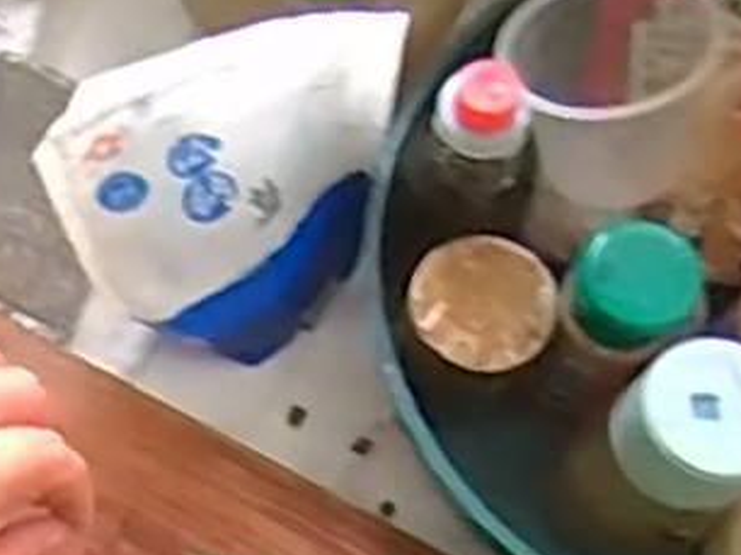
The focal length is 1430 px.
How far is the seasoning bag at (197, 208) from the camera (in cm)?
53.6
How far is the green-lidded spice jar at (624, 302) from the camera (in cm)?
52.0
